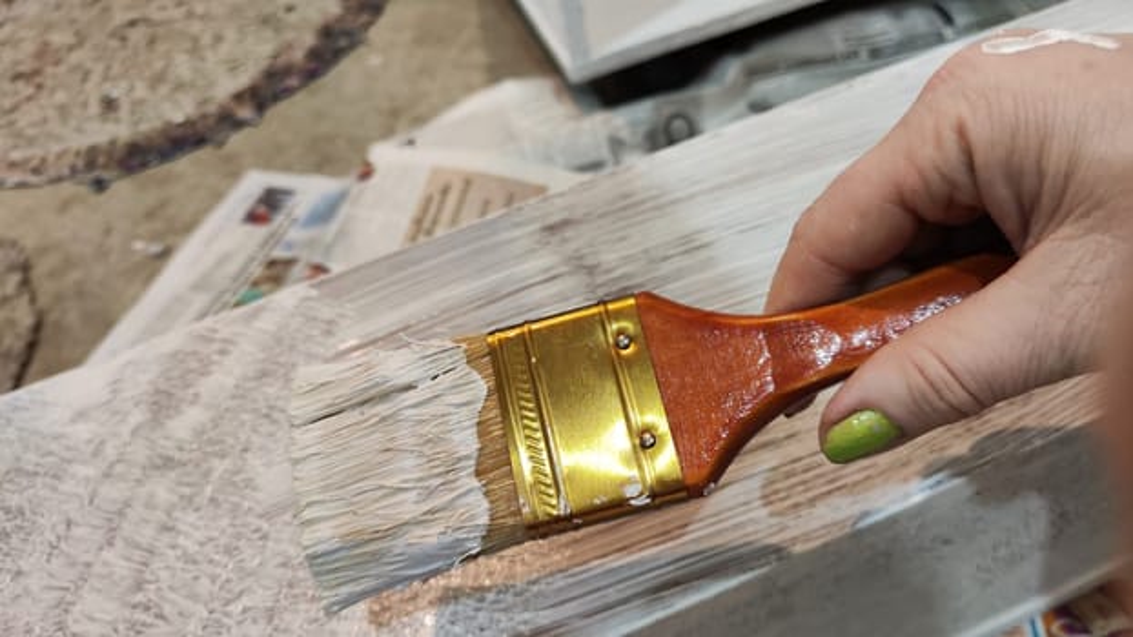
The width of the paint brush is 0.05 meters.
A grasp on the gold metal ferrule requires a jaw opening of about 0.05 meters.
